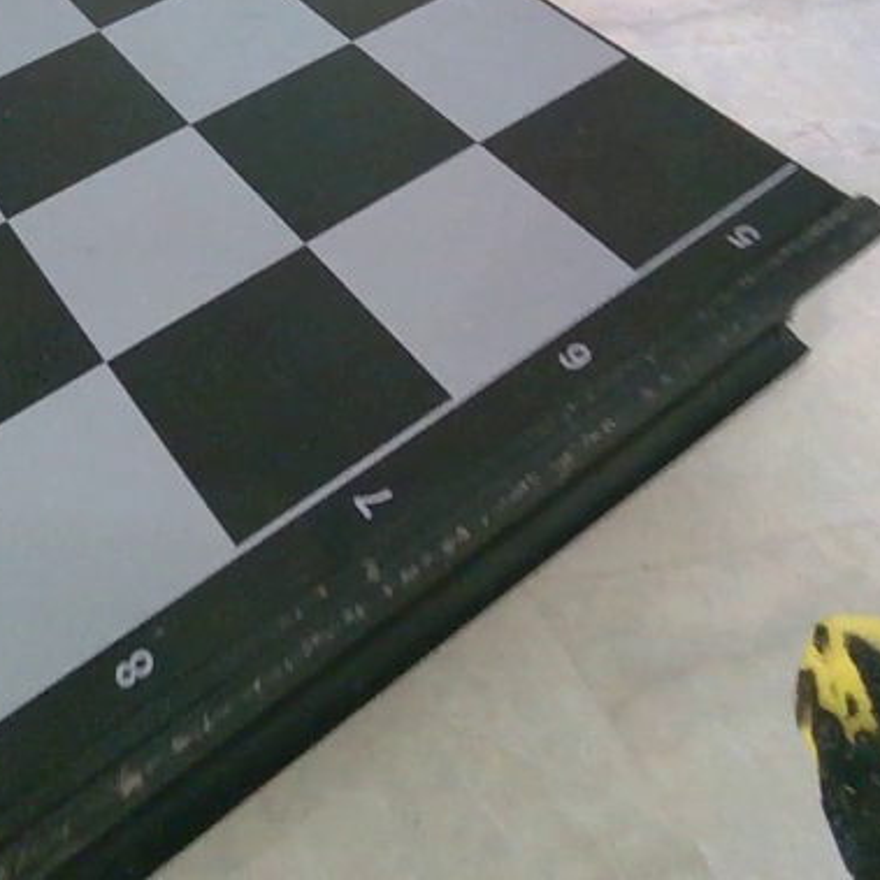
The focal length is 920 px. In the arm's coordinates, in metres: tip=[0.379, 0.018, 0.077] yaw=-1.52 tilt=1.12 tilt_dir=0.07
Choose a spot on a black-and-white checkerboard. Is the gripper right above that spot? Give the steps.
Black-and-white checkerboard: pixel (131, 210)
Spot straight below the gripper: (359, 801)
Gap right in the image ≈ -0.038 m
Gap up in the image ≈ 0.090 m
Image right, in the arm's axes = (cos(yaw), sin(yaw)) = (cos(-1.52), sin(-1.52)) = (0.051, -0.999)
Image up, in the arm's axes = (-sin(yaw), cos(yaw)) = (0.999, 0.051)
Move = gap right × image right + gap up × image up = -0.038 × (0.051, -0.999) + 0.090 × (0.999, 0.051) = (0.088, 0.043) m
Goal = tip + move = (0.379, 0.018) + (0.088, 0.043) = (0.467, 0.061) m
Length of the move = √(0.088² + 0.043²) = 0.098 m
Lined up (within 0.02 m)? 0.098 ≥ 0.02, so no
